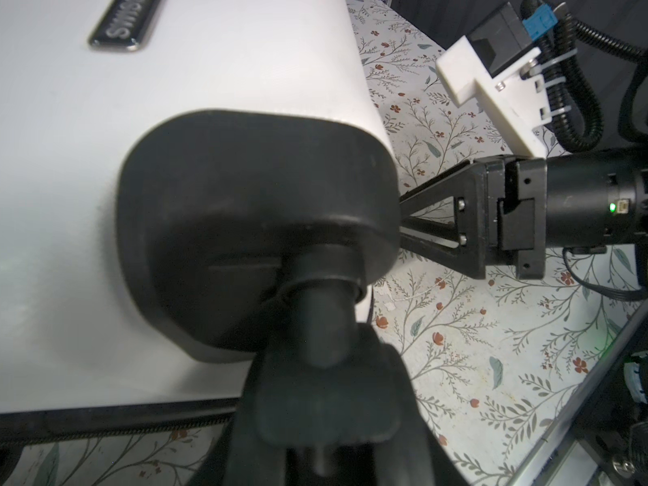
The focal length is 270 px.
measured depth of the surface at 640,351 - 27.4 cm
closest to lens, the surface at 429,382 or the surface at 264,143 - the surface at 264,143
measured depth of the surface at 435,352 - 26.2 cm
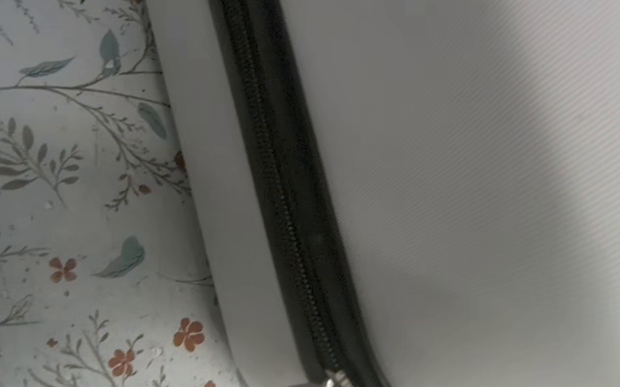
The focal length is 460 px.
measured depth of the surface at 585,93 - 10.6 cm
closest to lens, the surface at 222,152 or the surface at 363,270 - the surface at 363,270
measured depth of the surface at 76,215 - 22.2 cm
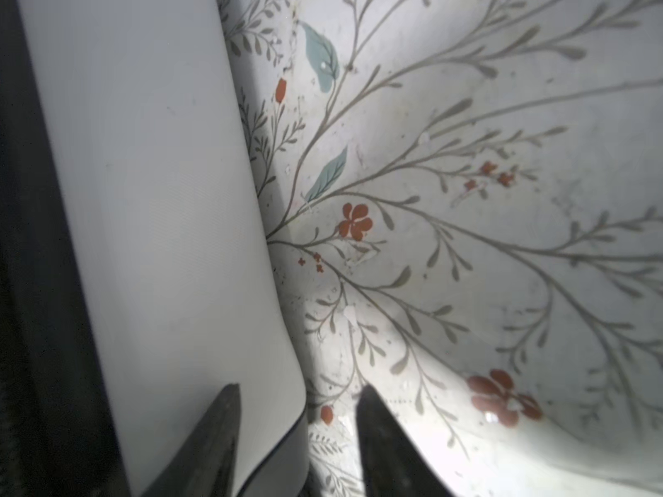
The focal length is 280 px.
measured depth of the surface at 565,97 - 8.1 cm
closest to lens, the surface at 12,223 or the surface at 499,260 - the surface at 12,223
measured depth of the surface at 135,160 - 8.3 cm
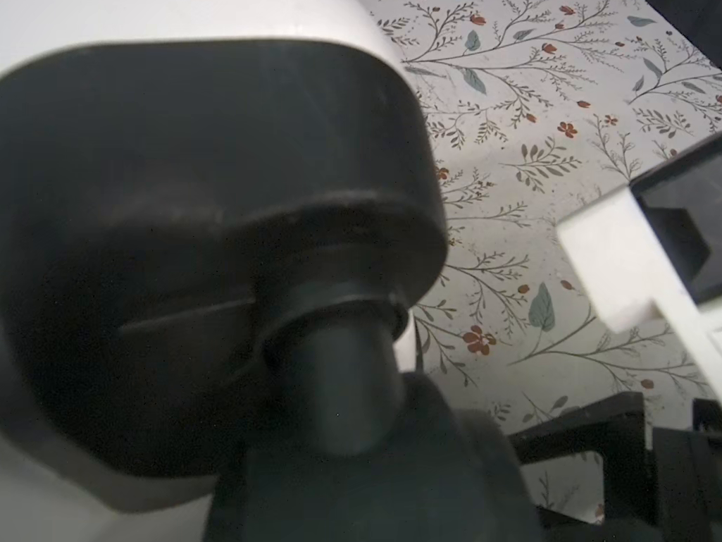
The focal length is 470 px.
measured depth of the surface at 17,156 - 6.3 cm
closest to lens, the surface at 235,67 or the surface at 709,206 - the surface at 235,67
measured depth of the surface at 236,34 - 8.0 cm
